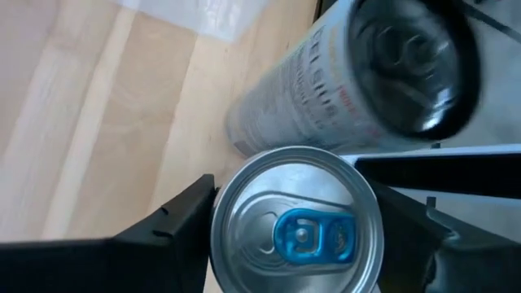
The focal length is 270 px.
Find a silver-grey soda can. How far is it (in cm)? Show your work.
Location: (297, 237)
Opposite edges: (212, 219), (381, 219)
Size in the image = 381 - 212 = 169 px
Physical size: about 5.4 cm
Depth = focal length * physical size / size in the image = 270 * 5.4 / 169 = 8.6 cm
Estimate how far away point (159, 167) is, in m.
0.194
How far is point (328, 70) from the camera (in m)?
0.078
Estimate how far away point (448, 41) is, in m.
0.084
